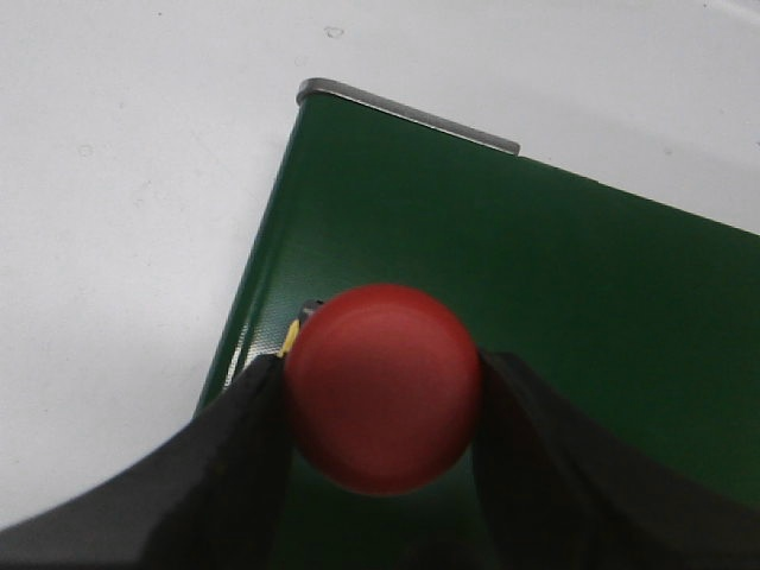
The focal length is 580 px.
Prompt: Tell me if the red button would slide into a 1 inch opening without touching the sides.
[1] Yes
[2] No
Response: 2

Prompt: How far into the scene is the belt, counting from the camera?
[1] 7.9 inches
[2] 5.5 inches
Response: 1

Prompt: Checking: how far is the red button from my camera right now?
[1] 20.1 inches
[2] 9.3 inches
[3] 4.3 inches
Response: 3

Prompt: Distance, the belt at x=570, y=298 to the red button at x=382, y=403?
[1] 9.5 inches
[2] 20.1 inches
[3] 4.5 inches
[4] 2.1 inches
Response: 3

